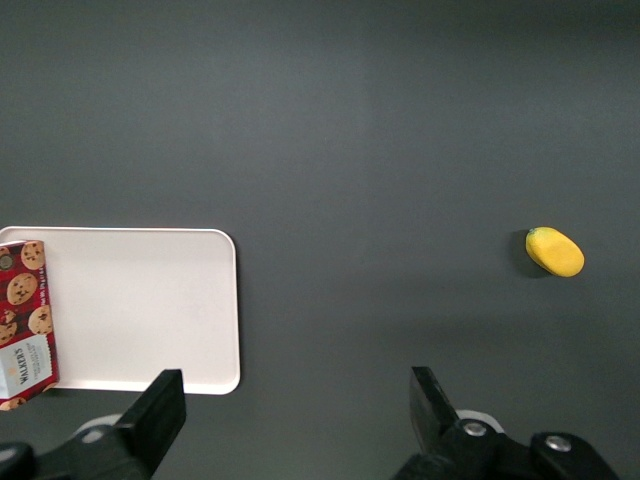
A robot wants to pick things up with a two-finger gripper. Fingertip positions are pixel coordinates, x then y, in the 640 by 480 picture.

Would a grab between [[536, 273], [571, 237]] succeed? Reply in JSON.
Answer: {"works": true}

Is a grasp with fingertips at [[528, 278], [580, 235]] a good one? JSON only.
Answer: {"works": true}

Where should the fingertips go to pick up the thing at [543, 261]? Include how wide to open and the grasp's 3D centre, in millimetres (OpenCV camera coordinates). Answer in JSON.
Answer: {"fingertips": [[530, 268], [567, 233]], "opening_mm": 69, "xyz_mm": [315, 8, 539]}

